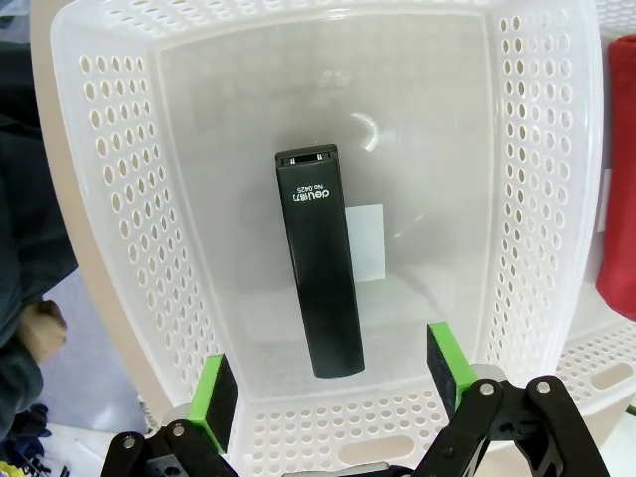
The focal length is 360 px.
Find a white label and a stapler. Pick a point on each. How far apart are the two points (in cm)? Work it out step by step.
White label: at (368, 243), depth ≈ 21.1 cm
Stapler: at (320, 262), depth ≈ 16.7 cm
Difference in the image plane ≈ 3.0 cm
Depth difference = 21.1 − 16.7 = 4.4 cm
Distance = √(difference in the image plane² + depth difference²) = √(3.0² + 4.4²) = 5.3 cm
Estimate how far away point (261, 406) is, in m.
0.261
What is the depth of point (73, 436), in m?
1.640
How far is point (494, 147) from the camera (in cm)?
18.9
